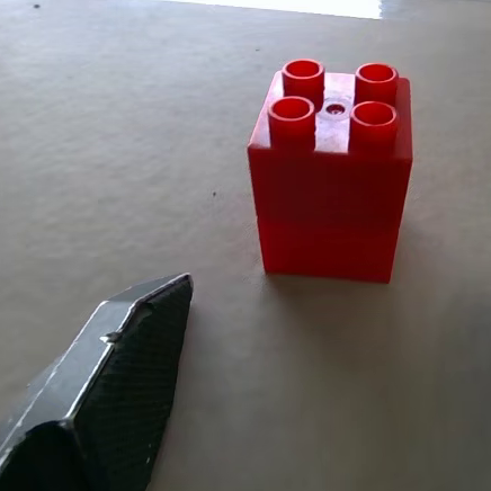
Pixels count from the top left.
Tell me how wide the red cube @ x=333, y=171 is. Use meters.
I'd put it at 0.031 meters.

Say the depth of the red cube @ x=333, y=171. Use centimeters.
Somewhere near 8.8 centimeters.

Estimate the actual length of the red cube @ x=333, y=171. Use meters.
close to 0.047 meters

